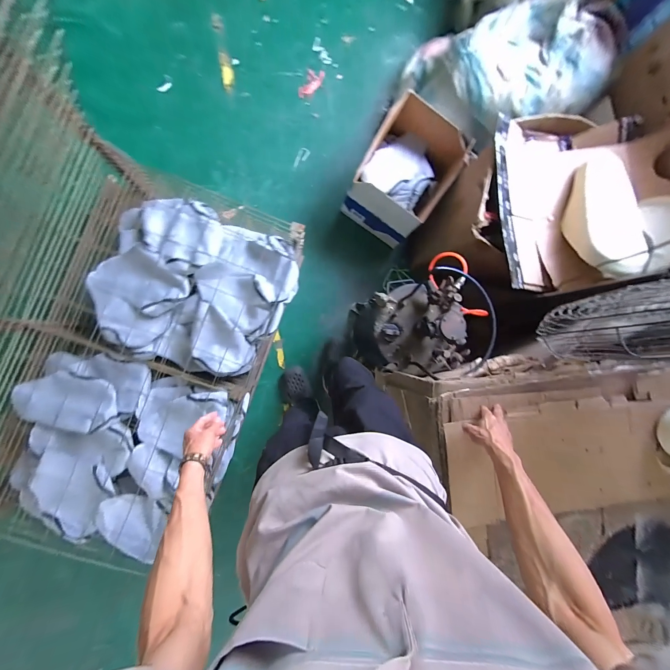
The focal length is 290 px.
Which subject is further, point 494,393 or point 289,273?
point 289,273

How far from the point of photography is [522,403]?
28.73 inches

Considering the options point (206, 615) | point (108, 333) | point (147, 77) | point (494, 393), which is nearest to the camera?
point (206, 615)

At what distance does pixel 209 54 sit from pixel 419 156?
114.0cm

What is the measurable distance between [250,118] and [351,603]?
1.863 m

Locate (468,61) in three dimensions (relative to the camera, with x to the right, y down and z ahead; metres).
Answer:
(0.532, -1.090, 1.161)

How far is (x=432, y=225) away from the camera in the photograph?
4.333 ft

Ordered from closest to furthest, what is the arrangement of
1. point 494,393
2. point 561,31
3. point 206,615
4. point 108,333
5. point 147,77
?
1. point 206,615
2. point 494,393
3. point 108,333
4. point 561,31
5. point 147,77

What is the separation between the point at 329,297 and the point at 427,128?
86.1cm

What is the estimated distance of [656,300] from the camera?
17.27 inches

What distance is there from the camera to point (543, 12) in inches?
47.69

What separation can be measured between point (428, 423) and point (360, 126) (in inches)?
57.96

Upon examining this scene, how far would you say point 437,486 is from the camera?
49.3 cm

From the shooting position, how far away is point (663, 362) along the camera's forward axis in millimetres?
818

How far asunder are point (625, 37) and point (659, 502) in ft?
5.512

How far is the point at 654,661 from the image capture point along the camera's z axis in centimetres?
24.0

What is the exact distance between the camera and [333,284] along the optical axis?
1.500m

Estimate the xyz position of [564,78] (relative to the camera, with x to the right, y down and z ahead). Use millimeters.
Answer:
(911, -1018, 1153)

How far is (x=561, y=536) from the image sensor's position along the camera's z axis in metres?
0.410

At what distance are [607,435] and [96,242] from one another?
1633 millimetres

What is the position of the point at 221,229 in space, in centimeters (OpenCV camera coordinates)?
(-37.8, -35.0, 96.5)

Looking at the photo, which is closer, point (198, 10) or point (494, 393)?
point (494, 393)

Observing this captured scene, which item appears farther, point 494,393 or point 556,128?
point 556,128
